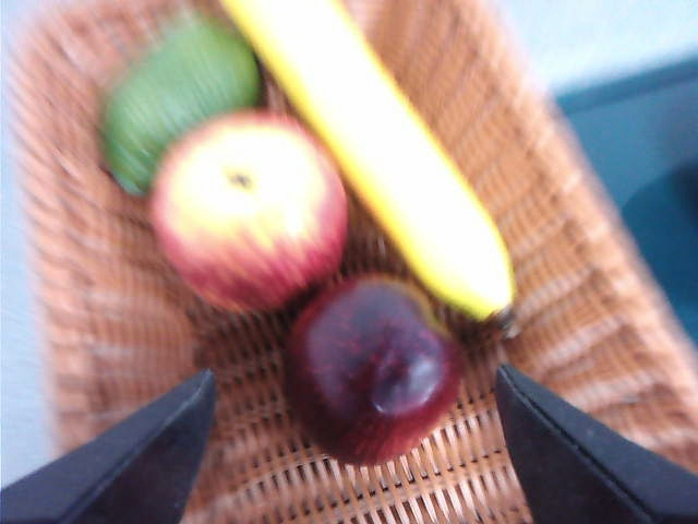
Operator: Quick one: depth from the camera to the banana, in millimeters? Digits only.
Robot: 197
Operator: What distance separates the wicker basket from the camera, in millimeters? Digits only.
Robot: 184
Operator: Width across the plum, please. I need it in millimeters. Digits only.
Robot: 55
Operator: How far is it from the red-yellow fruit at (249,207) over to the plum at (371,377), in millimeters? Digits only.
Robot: 67
